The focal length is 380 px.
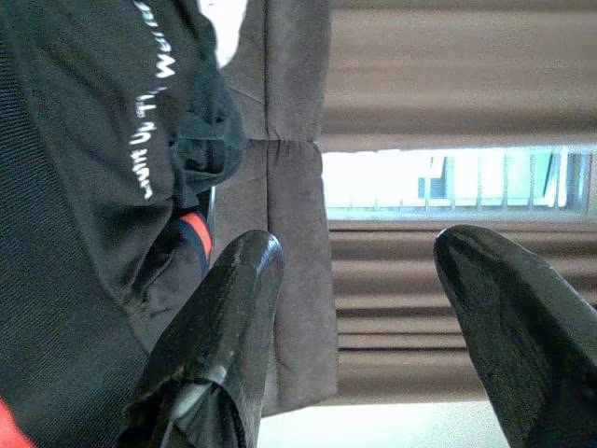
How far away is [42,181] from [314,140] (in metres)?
1.02

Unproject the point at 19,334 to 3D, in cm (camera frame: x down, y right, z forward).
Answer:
(4.0, -9.6, 13.1)

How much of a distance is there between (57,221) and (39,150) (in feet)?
0.09

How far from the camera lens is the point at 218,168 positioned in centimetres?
35.9

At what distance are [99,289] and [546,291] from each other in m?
0.17

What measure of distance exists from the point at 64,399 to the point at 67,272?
49mm

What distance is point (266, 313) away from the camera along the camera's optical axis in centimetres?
7.8

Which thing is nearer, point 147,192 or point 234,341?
point 234,341

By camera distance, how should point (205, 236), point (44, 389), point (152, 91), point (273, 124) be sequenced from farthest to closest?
point (273, 124)
point (205, 236)
point (152, 91)
point (44, 389)

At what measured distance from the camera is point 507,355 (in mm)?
70

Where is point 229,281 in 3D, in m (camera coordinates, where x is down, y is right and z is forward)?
(0.012, -0.013, 0.071)

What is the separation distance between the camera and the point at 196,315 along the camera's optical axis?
66mm

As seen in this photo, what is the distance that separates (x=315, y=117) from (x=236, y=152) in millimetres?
781

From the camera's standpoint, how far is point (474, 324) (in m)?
0.08

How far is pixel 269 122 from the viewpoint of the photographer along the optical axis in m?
1.05

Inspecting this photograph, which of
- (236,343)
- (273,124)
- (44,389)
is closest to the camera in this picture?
(236,343)

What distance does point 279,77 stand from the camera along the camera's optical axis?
1027 mm

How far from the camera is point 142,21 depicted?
0.629 feet

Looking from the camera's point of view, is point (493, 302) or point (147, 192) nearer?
point (493, 302)

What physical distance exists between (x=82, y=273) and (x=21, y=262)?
1.13 inches

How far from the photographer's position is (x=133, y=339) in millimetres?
188

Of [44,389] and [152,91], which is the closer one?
[44,389]

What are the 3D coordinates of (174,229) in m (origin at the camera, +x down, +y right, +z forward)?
(0.007, -0.096, 0.296)
